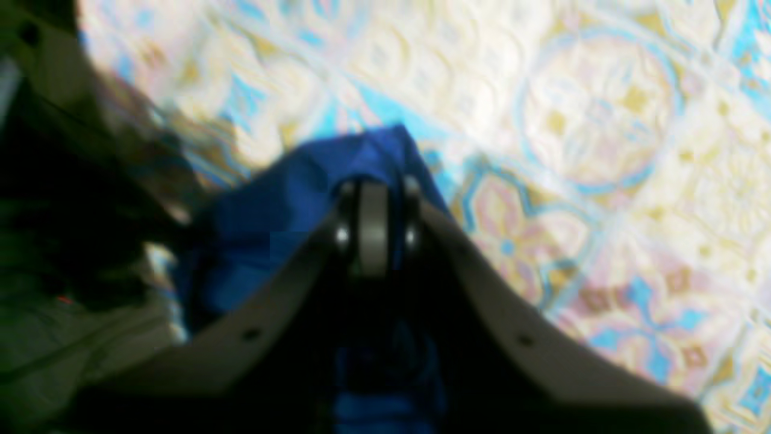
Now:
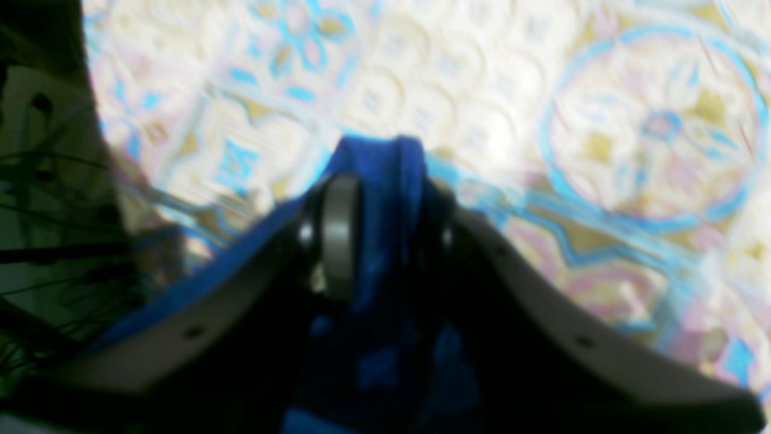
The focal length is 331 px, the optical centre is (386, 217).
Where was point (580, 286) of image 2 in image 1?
[532, 232]
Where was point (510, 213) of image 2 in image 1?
[487, 170]
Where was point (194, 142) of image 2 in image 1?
[196, 71]
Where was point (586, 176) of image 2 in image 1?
[544, 145]
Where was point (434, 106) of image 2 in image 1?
[433, 71]
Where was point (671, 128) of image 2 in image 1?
[605, 114]
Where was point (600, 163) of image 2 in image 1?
[556, 136]
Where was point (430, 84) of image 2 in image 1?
[432, 50]
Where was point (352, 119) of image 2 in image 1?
[360, 71]
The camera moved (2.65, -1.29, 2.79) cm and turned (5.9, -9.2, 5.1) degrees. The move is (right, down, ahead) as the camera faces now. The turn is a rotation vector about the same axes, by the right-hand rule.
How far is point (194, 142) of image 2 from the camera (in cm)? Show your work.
Match in image 1: (196, 71)
Lens distortion: small
Corrected for the turn = (196, 71) rotated by (-5.9, 9.2, -5.1) degrees = (257, 132)
Parallax in x = 257 - 194 = 63 px
Pixels from centre = 257 - 386 = -129 px
Depth = (focal length * move right - pixels from centre * move ahead) / parallax = (331 * 2.65 - (-129) * 2.79) / 63 = (877.15 - (-359.91)) / 63 = 1237.06 / 63 = 19.6 cm
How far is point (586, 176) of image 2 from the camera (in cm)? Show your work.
Match in image 1: (544, 145)
Lens distortion: small
Corrected for the turn = (544, 145) rotated by (-5.9, 9.2, -5.1) degrees = (605, 158)
Parallax in x = 605 - 586 = 19 px
Pixels from centre = 605 - 386 = 219 px
Depth = (focal length * move right - pixels from centre * move ahead) / parallax = (331 * 2.65 - 219 * 2.79) / 19 = (877.15 - 611.01) / 19 = 266.14 / 19 = 14.0 cm
